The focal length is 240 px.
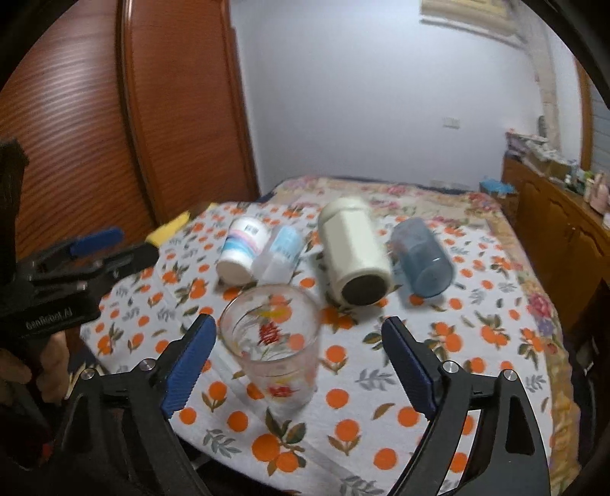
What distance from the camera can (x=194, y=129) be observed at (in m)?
0.896

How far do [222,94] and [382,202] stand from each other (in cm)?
103.3

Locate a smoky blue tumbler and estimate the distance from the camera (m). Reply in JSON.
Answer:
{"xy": [421, 260], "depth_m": 0.249}

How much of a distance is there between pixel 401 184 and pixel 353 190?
34.9 cm

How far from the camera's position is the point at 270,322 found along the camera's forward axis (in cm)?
16.7

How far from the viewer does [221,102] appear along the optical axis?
1016mm

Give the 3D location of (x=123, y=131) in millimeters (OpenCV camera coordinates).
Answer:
(-642, -446, 594)

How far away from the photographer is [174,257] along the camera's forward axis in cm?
40.1

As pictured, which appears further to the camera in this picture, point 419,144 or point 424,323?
point 419,144

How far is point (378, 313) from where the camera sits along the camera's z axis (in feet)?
0.852

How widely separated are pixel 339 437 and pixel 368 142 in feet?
7.133

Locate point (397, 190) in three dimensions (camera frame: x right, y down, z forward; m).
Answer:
(0.585, -0.368, 1.265)

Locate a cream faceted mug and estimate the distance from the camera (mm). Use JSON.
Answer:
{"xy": [353, 250], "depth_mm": 248}

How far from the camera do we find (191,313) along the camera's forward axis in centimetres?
28.3

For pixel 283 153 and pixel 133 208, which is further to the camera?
pixel 283 153

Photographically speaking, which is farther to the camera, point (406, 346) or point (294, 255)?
point (294, 255)

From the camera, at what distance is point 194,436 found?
15.0 cm

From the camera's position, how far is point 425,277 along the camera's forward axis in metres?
0.243

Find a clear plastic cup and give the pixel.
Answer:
(273, 343)

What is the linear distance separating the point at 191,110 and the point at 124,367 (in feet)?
3.456

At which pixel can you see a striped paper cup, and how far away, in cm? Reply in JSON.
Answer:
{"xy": [242, 250], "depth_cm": 30.6}
